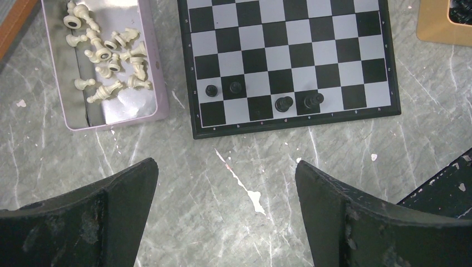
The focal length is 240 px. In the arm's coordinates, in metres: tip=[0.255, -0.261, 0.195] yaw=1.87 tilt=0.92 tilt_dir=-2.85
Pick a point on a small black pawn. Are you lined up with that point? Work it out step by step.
Small black pawn: at (284, 102)
Spot straight below the gripper: (230, 152)
Error right in the image ≈ 0.064 m
Error up in the image ≈ 0.062 m
Image right, in the arm's axes = (cos(yaw), sin(yaw)) = (cos(1.87), sin(1.87)) = (-0.295, 0.956)
Image up, in the arm's axes = (-sin(yaw), cos(yaw)) = (-0.956, -0.295)
Move = error right × image right + error up × image up = 0.064 × (-0.295, 0.956) + 0.062 × (-0.956, -0.295) = (-0.078, 0.043) m
New position = tip + move = (0.255, -0.261) + (-0.078, 0.043) = (0.177, -0.218) m
Distance to move = √((-0.078)² + 0.043²) = 0.089 m
Lined up (within 0.02 m)? 0.089 ≥ 0.02, so no
